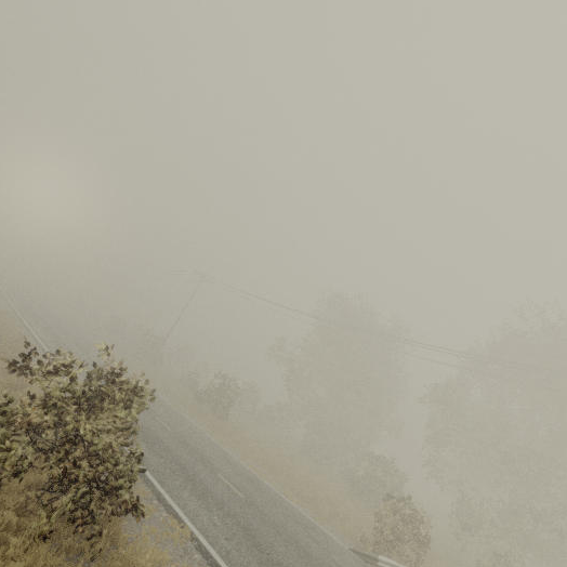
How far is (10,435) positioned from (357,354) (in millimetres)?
27729

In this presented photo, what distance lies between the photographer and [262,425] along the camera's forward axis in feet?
111

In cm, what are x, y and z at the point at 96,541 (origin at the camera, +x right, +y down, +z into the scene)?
(-346, 482, 625)

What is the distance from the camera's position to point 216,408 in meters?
27.2

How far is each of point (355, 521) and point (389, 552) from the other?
395 centimetres

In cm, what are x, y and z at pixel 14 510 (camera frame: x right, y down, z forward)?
(-557, 474, 707)

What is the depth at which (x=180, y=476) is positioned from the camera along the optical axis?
12.2 meters

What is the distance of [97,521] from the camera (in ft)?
24.1

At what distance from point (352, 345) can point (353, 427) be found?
32.7ft

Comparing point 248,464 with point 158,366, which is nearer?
point 248,464

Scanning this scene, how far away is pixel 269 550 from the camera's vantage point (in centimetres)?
987

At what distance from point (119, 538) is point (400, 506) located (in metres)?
11.8

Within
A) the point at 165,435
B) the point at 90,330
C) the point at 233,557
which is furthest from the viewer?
the point at 90,330

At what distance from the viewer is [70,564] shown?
6282mm

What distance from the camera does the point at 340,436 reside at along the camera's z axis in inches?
1203

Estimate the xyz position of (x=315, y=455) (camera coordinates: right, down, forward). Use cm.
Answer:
(296, 1597, 3094)

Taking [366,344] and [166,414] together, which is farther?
[366,344]

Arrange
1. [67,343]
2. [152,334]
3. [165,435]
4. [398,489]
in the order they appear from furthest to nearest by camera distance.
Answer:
1. [152,334]
2. [67,343]
3. [398,489]
4. [165,435]

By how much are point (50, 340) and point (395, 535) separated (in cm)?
2505

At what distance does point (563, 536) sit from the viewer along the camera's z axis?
17271 mm

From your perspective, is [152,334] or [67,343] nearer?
[67,343]
